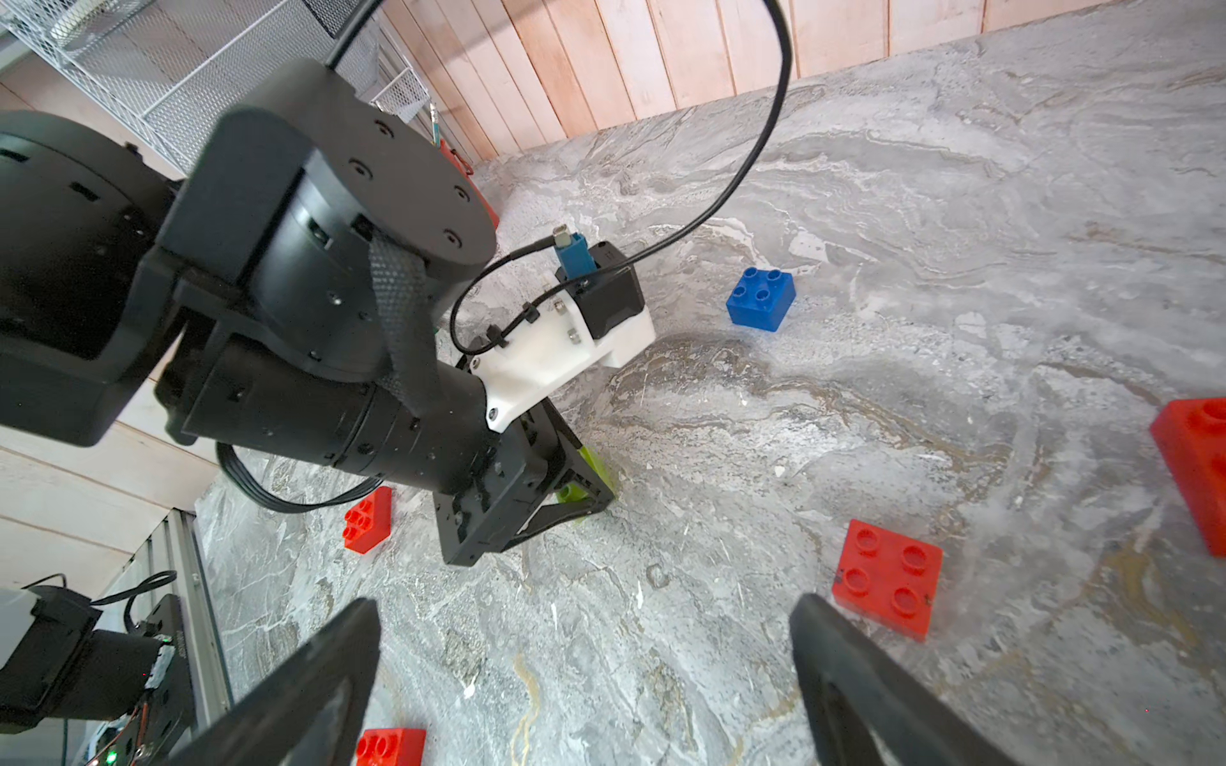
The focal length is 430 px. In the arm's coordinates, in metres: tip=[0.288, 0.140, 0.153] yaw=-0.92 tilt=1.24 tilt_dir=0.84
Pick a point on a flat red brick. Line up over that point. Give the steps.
Flat red brick: pixel (887, 588)
Spot straight below the gripper: (751, 705)
Gap right in the picture ~ 0.066 m
Gap up in the picture ~ 0.031 m
Picture right, in the arm's axes = (cos(yaw), sin(yaw)) = (cos(-0.92), sin(-0.92)) = (0.606, -0.796)
Picture up, in the arm's axes = (-sin(yaw), cos(yaw)) = (0.796, 0.606)
Move = gap right * picture right + gap up * picture up = 0.066 * (0.606, -0.796) + 0.031 * (0.796, 0.606) = (0.065, -0.034) m
New position = tip + move = (0.288, 0.140) + (0.065, -0.034) = (0.353, 0.106) m
Length of the move = sqrt(0.065**2 + (-0.034)**2) = 0.073 m
Already lined up (within 0.02 m)? 0.073 >= 0.02, so no
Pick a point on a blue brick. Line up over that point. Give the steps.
Blue brick: pixel (762, 300)
Spot straight below the gripper: (751, 705)
Gap right in the picture ~ 0.062 m
Gap up in the picture ~ 0.194 m
Picture right, in the arm's axes = (cos(yaw), sin(yaw)) = (cos(-0.92), sin(-0.92)) = (0.606, -0.796)
Picture up, in the arm's axes = (-sin(yaw), cos(yaw)) = (0.796, 0.606)
Move = gap right * picture right + gap up * picture up = 0.062 * (0.606, -0.796) + 0.194 * (0.796, 0.606) = (0.192, 0.068) m
New position = tip + move = (0.288, 0.140) + (0.192, 0.068) = (0.480, 0.208) m
Length of the move = sqrt(0.192**2 + 0.068**2) = 0.204 m
Already lined up (within 0.02 m)? 0.204 >= 0.02, so no
